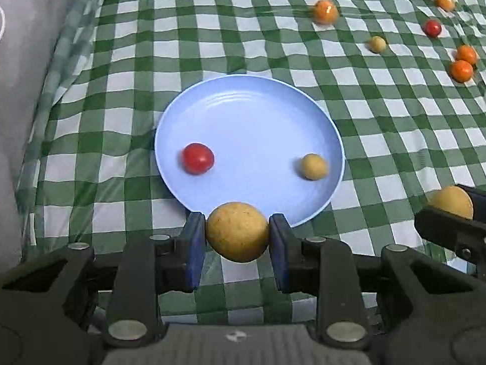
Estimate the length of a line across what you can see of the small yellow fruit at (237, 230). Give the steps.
Physical size: about 2.2 cm
Opposite edges: (237, 202), (237, 262)
Size in the image = 262 - 202 = 60 px
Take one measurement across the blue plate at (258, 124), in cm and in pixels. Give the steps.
Physical size: about 19.5 cm
Opposite edges: (156, 136), (343, 159)
Size in the image = sqrt((343 - 156)^2 + (159 - 136)^2) = 188 px
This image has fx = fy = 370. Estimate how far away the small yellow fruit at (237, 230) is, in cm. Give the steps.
Depth = focal length * physical size / size in the image = 370 * 2.2 / 60 = 13.6 cm
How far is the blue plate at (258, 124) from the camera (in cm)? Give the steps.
Depth = focal length * physical size / size in the image = 370 * 19.5 / 188 = 38.4 cm
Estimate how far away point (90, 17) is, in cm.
48.9
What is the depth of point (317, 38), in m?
0.527
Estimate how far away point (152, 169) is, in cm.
36.5
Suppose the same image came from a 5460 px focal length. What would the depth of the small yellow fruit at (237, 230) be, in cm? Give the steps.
Depth = focal length * physical size / size in the image = 5460 * 2.2 / 60 = 200.2 cm
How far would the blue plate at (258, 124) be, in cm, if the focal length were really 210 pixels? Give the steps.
Depth = focal length * physical size / size in the image = 210 * 19.5 / 188 = 21.8 cm
